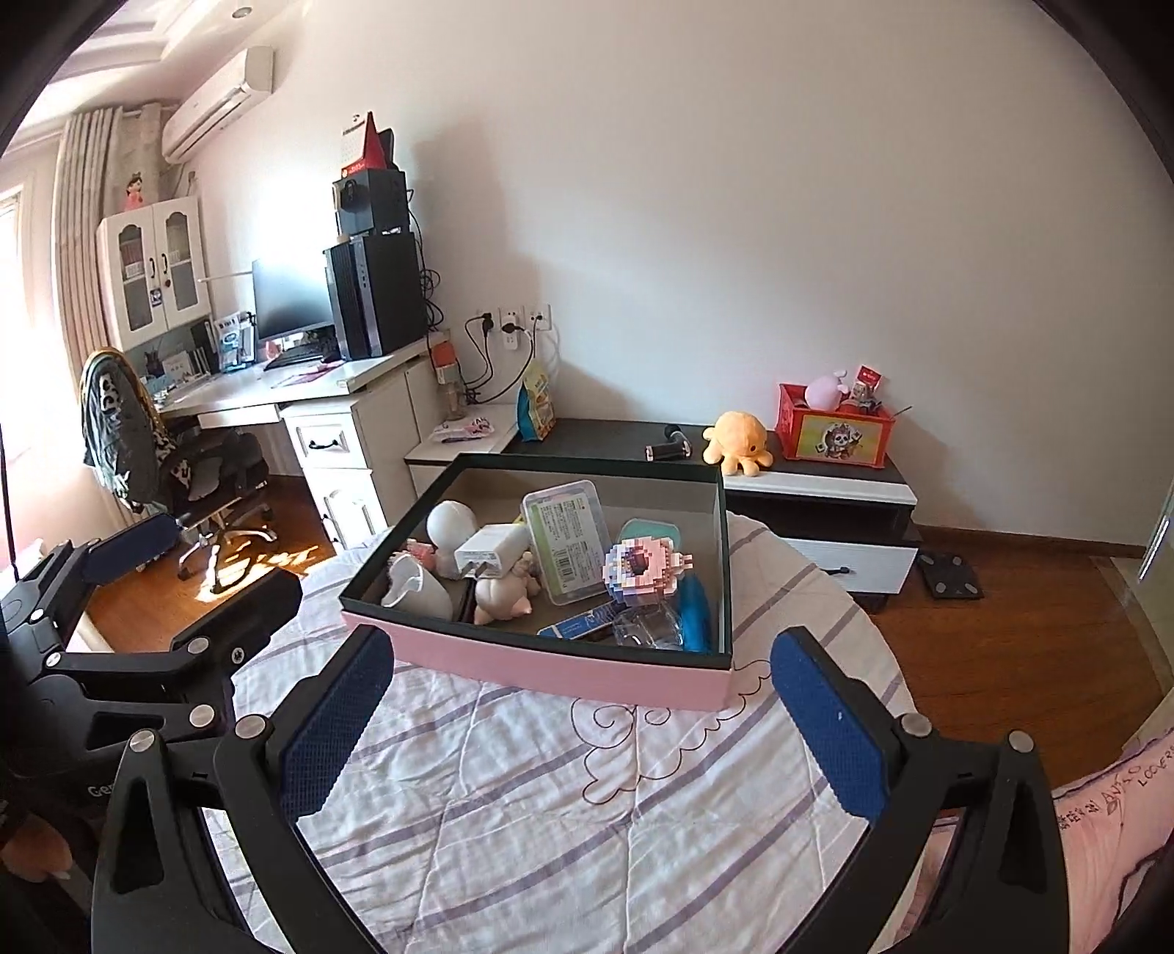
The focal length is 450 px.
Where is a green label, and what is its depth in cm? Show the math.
Position in the image: (569, 539)
Edge pixels: (556, 497), (581, 589)
Size in the image = √((581 - 556)² + (589 - 497)²) = 95 px
Actual size ≈ 7.2 cm
Distance from the camera = focal length × actual size / size in the image = 450 × 7.2 / 95 = 34.1 cm
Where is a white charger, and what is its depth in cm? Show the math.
Position in the image: (489, 549)
Edge pixels: (455, 557), (530, 546)
Size in the image = √((530 - 455)² + (557 - 546)²) = 76 px
Actual size ≈ 5.9 cm
Distance from the camera = focal length × actual size / size in the image = 450 × 5.9 / 76 = 34.9 cm
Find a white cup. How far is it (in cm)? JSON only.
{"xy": [414, 587], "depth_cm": 33.5}
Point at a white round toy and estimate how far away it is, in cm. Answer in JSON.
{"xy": [451, 523], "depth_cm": 36.2}
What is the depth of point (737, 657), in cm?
30.4
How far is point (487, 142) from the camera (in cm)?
107.3
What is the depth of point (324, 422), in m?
1.082
